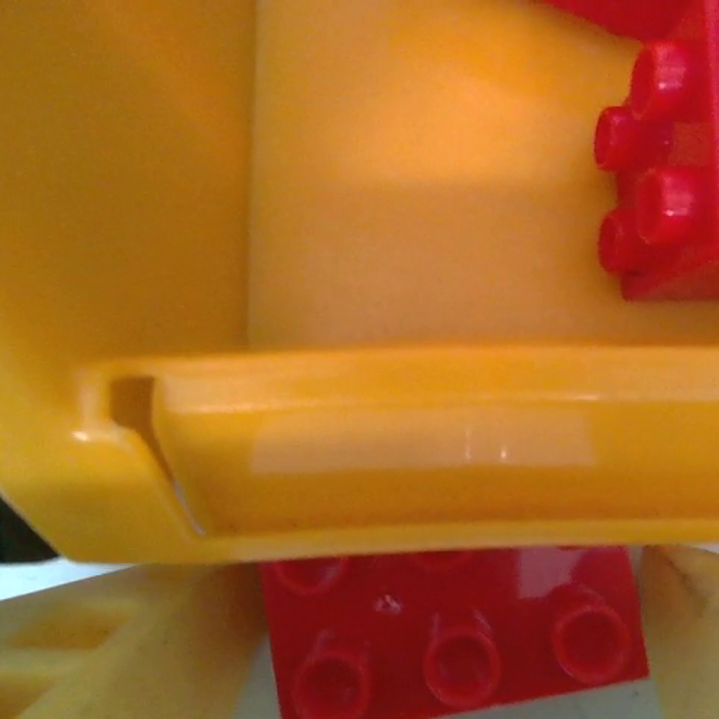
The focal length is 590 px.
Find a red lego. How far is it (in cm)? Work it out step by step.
Pixel: (438, 632)
Opposite edges: (272, 644), (640, 623)
Size in the image = sqrt((640 - 272)^2 + (644 - 623)^2) = 369 px
Real size: about 4.7 cm
Distance = focal length * real size / size in the image = 590 * 4.7 / 369 = 7.5 cm
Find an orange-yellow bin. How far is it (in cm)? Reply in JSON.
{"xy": [288, 306], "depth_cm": 9.5}
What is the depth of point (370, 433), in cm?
5.1
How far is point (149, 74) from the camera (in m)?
0.068
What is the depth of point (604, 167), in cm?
9.0
